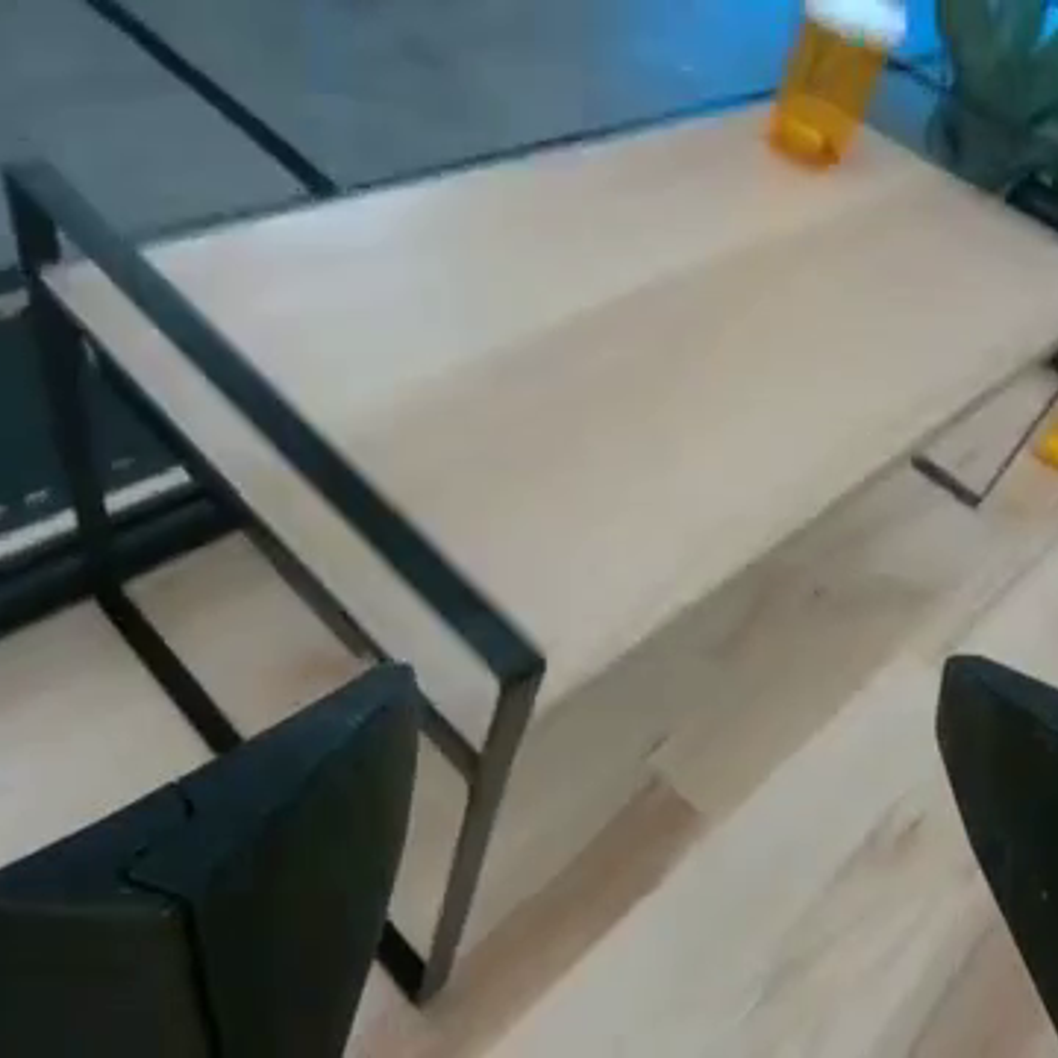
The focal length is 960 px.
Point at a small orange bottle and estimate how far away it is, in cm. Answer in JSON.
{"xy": [806, 127], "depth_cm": 43.8}
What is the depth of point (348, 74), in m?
2.626
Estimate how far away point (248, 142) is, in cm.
226.7
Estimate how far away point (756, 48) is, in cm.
353.8
